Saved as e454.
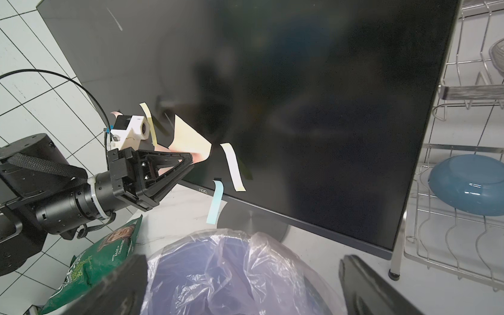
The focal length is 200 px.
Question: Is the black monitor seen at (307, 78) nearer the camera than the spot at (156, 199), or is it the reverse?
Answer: the black monitor seen at (307, 78)

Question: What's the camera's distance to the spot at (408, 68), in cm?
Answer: 14.3 cm

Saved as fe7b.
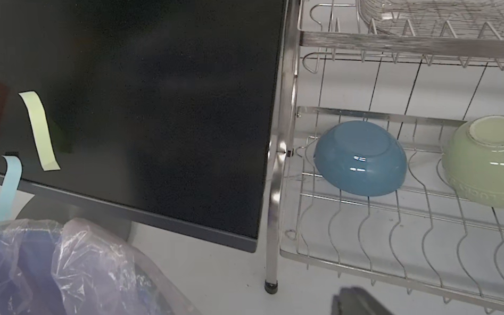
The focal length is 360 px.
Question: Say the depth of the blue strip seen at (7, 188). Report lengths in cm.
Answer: 32.2 cm

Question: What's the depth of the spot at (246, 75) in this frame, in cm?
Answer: 24.3 cm

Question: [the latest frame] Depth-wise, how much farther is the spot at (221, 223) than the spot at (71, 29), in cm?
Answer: 9.7 cm

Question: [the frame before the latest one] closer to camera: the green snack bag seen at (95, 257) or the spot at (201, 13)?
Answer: the spot at (201, 13)

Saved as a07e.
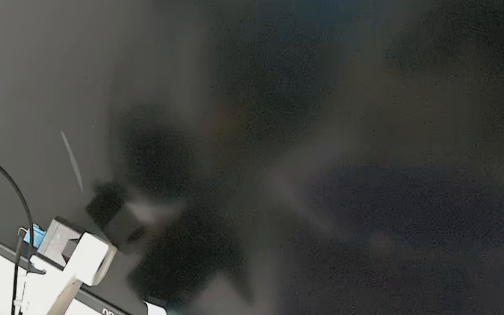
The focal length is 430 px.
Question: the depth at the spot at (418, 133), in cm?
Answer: 17.8 cm

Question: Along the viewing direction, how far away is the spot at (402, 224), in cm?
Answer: 19.5 cm

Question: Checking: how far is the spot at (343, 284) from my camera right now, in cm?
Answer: 22.1 cm

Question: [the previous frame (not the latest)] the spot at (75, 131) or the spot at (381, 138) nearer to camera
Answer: the spot at (75, 131)

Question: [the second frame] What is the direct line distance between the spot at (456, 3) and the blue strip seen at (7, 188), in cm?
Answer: 48.1 cm

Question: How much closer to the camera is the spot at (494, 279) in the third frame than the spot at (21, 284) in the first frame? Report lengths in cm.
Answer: 36.9 cm

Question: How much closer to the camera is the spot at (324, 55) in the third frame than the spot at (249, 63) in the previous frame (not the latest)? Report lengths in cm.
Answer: 5.3 cm

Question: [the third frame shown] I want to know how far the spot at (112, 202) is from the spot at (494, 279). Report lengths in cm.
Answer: 21.9 cm

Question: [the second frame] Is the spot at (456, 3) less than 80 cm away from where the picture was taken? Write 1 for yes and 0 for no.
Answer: 1

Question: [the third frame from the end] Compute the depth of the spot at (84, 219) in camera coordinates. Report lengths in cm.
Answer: 25.4 cm

